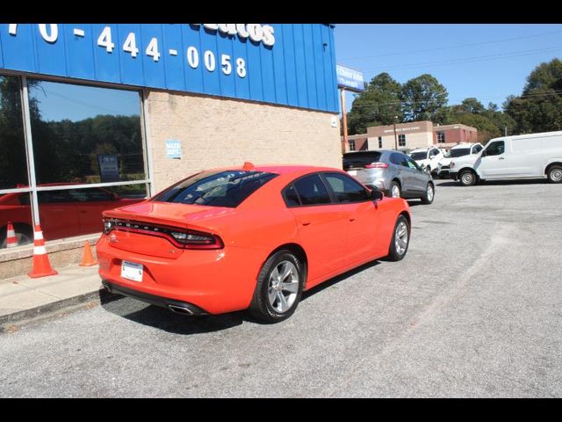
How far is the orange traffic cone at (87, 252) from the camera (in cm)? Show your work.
Edges: (88, 241), (83, 266)
True size: about 37.3 cm
Size in pixels = sqrt((88 - 83)^2 + (266 - 241)^2) = 25 px
Focal length: about 460 px
Depth = focal length * true size / size in pixels = 460 * 37.3 / 25 = 686.3 cm
